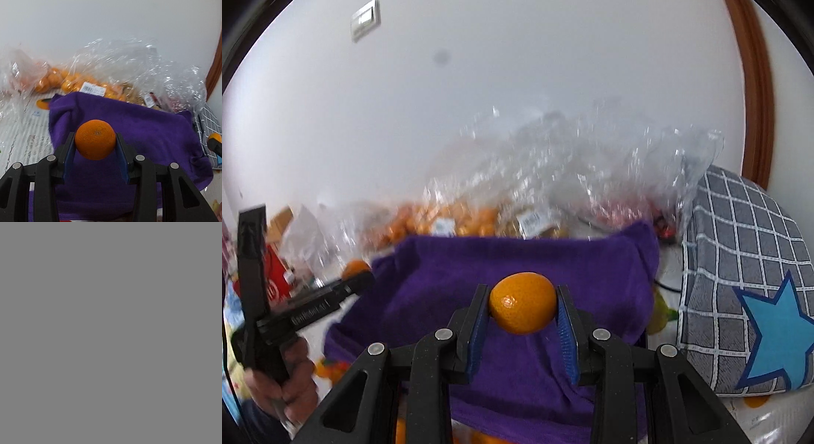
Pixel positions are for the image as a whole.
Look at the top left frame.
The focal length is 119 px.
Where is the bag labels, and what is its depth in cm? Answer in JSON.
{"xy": [94, 88], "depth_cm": 28.4}
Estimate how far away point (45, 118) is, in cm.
21.2
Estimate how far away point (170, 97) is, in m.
0.324
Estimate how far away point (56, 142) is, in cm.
14.5
